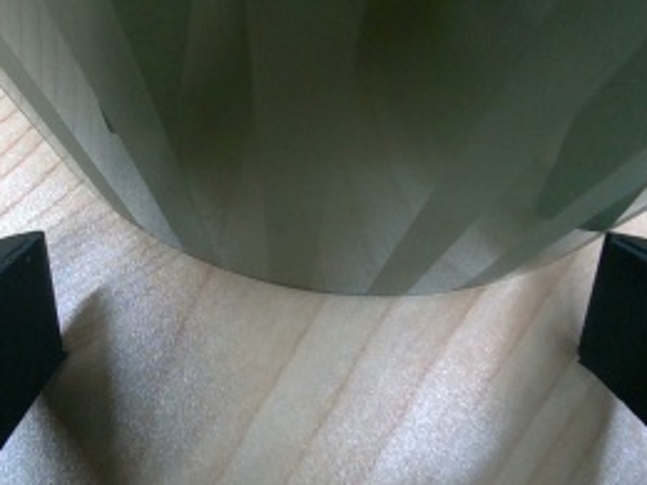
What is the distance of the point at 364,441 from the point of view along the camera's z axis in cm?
8.9

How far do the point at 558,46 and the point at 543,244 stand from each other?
0.124 feet

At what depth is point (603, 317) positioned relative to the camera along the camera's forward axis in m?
0.084

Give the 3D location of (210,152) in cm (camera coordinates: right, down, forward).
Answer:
(-1.3, -1.0, 6.1)

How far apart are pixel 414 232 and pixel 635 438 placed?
5.5cm

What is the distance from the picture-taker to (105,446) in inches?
3.34

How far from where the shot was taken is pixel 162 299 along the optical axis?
0.096 metres

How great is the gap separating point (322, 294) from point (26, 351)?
5.0cm

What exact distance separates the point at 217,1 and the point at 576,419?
87mm

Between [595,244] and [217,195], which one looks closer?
[217,195]

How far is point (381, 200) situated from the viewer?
0.065 metres

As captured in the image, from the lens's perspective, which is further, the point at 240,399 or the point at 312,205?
the point at 240,399

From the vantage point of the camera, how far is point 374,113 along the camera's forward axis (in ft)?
0.165

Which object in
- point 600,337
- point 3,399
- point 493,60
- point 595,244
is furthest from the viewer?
point 595,244

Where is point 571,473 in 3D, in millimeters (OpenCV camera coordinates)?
(39, 37, 90)

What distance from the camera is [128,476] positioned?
0.274ft

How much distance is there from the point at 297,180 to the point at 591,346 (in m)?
0.063

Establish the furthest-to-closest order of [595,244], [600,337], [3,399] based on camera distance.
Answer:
[595,244] → [600,337] → [3,399]

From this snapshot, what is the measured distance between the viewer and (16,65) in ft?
0.187

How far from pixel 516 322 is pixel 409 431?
2.8 centimetres

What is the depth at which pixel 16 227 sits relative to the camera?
0.099m

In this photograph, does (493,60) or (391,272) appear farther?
(391,272)

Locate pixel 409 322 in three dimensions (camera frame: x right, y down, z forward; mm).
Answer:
(15, 14, 98)
